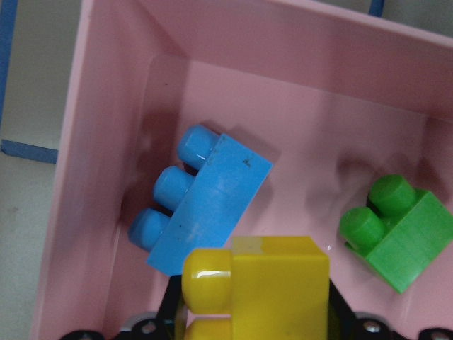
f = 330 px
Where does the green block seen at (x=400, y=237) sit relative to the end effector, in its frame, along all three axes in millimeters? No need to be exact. right by 102, then up by 7, then forward by 60
